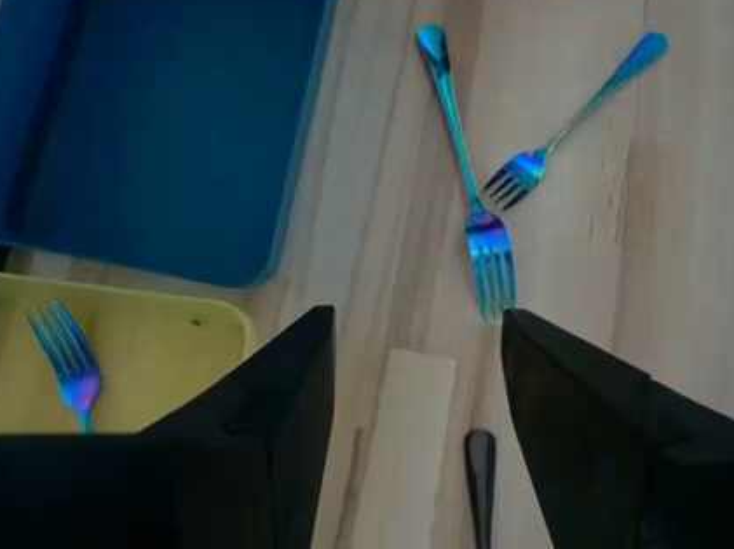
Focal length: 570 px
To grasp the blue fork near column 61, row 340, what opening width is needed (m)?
Approximately 0.023 m.
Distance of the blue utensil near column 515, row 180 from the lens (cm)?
Its depth is about 36.5 cm.
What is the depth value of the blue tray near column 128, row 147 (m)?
0.369 m.
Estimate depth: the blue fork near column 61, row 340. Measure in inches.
That's 13.4 in.
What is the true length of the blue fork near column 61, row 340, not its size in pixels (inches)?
2.7 in or so.
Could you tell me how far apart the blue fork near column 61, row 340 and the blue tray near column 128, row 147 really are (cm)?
Around 12.9 cm, point to point.
